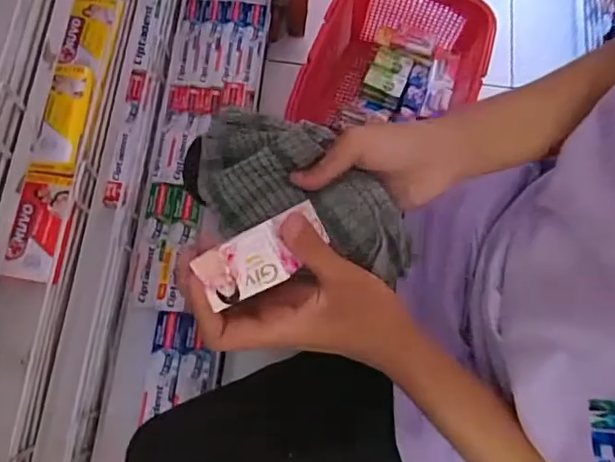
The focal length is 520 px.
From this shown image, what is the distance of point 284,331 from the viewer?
1.042ft

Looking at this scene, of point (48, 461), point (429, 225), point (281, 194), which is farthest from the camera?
point (48, 461)

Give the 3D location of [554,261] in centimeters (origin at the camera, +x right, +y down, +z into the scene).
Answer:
(16.4, 2.0, 36.0)

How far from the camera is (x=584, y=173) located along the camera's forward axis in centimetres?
35.3

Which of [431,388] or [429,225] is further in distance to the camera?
[429,225]

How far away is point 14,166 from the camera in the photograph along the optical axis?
34.6cm

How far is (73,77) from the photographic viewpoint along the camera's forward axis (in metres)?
0.45

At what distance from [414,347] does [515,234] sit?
0.14 meters

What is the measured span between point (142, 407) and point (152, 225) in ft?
0.93

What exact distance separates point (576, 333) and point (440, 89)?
0.76 meters

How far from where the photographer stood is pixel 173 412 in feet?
2.03

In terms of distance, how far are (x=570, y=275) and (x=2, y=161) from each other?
37.6 cm

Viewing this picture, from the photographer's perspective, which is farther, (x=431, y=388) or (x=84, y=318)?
(x=84, y=318)

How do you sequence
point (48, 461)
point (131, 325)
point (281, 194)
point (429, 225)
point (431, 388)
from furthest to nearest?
point (131, 325) → point (48, 461) → point (429, 225) → point (281, 194) → point (431, 388)

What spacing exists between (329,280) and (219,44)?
2.448ft

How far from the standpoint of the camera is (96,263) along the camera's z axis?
0.58 meters

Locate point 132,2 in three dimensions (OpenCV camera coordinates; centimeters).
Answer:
(-18.3, -23.9, 52.5)

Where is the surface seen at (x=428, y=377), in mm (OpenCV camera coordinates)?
(78, 94, 350)

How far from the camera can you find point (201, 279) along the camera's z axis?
317 mm

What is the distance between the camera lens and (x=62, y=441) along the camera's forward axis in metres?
0.54

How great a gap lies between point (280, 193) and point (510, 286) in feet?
0.61

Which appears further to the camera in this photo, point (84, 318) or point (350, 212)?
point (84, 318)

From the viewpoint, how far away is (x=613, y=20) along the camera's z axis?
93.4 centimetres
